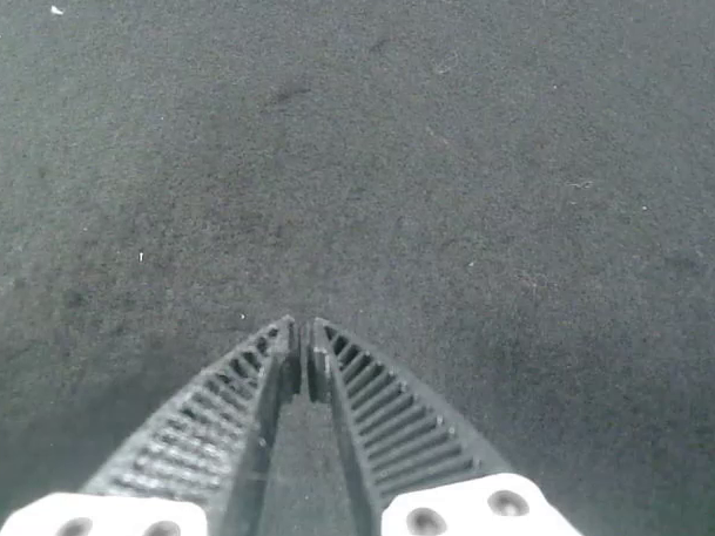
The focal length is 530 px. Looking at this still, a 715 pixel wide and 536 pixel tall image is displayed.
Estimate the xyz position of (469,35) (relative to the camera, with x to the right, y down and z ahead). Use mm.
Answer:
(54, -113, 262)

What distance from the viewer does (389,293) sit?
214mm

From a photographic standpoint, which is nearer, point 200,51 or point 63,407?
point 63,407

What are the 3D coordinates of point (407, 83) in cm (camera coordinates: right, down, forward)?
(2.4, -8.8, 25.4)

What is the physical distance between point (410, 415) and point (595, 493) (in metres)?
0.110

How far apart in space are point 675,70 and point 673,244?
0.284 feet

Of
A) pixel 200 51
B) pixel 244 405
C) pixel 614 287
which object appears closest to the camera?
pixel 244 405

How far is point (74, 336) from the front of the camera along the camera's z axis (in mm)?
229

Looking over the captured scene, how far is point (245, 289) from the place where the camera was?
22.6cm

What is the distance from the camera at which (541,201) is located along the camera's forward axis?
0.724 feet

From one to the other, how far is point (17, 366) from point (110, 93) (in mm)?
153

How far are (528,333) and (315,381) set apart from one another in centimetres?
10.5

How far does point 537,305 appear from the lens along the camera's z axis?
0.205 m

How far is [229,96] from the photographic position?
0.271 meters

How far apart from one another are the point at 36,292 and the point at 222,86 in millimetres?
135

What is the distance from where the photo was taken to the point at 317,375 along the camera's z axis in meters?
0.124

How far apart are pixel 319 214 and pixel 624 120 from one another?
0.136 meters

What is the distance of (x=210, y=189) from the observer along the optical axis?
24.9cm

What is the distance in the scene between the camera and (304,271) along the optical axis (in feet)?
0.729

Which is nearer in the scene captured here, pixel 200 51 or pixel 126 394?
pixel 126 394

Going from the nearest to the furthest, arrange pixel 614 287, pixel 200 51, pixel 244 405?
pixel 244 405 < pixel 614 287 < pixel 200 51

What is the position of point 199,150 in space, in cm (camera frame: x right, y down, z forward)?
(-7.8, -5.8, 26.0)

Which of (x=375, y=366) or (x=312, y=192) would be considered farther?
(x=312, y=192)
